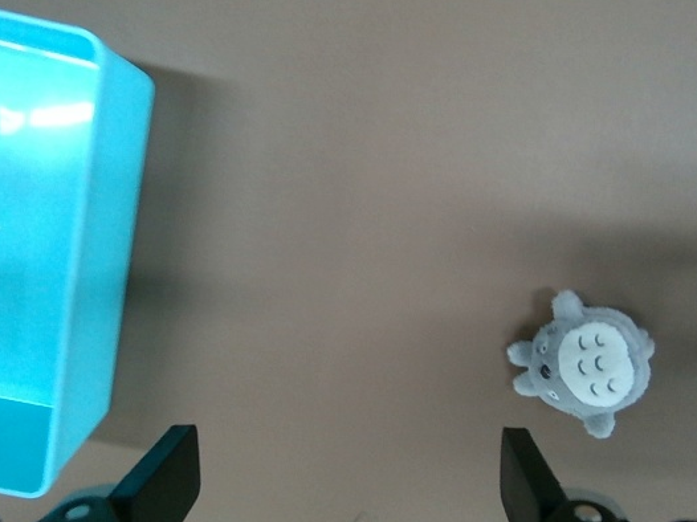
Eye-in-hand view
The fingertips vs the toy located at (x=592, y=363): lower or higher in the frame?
lower
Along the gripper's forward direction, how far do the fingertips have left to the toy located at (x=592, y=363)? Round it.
about 9 inches
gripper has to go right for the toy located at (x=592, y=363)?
yes
